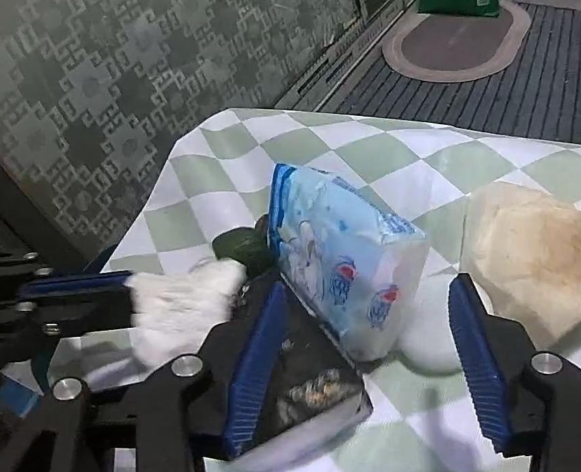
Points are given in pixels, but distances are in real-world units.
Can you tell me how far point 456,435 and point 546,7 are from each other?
139.5 cm

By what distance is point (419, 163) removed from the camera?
0.662 ft

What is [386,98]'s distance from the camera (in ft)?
3.144

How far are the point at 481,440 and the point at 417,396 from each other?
0.095ft

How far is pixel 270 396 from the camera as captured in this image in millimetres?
130

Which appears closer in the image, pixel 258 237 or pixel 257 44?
pixel 258 237

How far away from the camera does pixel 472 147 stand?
19.3 cm

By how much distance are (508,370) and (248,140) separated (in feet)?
0.699

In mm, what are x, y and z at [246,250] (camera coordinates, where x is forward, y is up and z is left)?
(181, -6, 19)

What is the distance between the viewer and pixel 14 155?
46.0cm

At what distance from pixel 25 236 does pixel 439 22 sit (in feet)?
3.955

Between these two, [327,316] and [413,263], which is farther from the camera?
[327,316]

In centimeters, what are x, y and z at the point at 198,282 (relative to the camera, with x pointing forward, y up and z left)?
(15.4, -1.8, 3.5)

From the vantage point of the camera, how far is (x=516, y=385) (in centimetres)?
7.1

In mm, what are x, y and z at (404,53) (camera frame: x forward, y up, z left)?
(1047, 499, -304)

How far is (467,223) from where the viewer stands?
176 millimetres

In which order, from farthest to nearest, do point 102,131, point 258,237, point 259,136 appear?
point 102,131 → point 259,136 → point 258,237

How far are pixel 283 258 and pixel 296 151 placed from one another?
83 millimetres

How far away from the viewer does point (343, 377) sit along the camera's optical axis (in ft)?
0.432

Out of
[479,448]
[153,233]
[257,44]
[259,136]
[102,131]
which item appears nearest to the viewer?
[479,448]

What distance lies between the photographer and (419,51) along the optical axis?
3.396 feet

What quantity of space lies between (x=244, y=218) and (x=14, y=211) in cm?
42.5

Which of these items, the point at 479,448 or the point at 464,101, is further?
the point at 464,101
